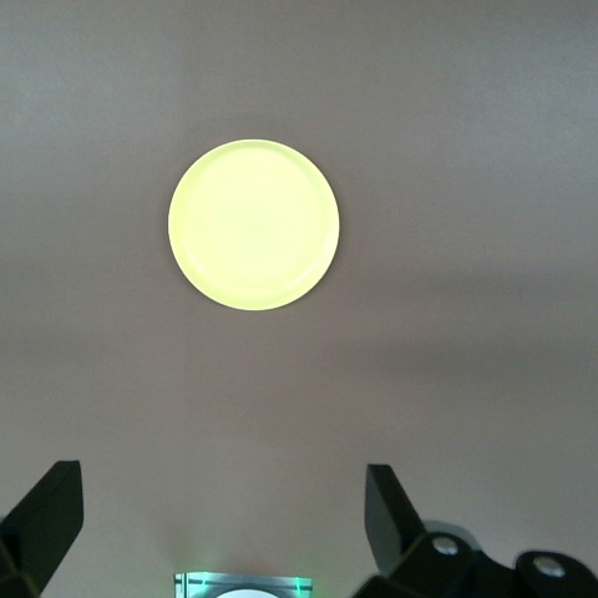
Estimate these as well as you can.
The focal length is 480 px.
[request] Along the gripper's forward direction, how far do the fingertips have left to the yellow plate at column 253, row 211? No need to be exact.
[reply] 15 inches
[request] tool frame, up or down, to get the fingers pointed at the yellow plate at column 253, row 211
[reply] up
